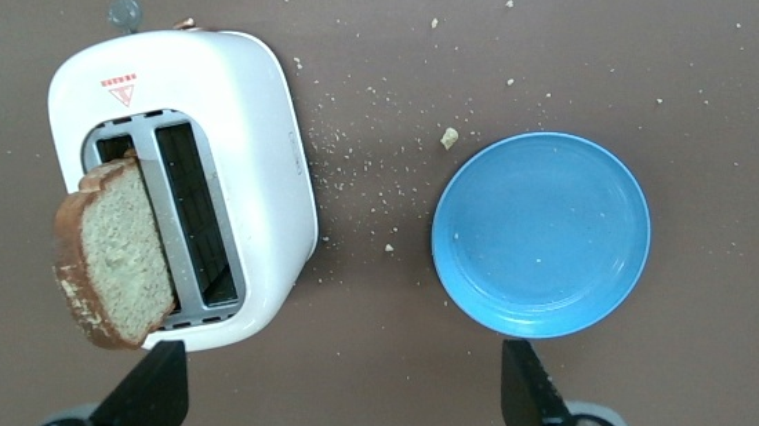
**Question:** Estimate how much forward motion is left before the fingertips draw even with the toaster at 243,157. I need it in cm. Just the number.
**Answer:** 18.9

**Question:** sideways + vertical offset from gripper axis to the toaster at 243,157
I need it in cm.
**Answer:** left: 7.9, then up: 4.0

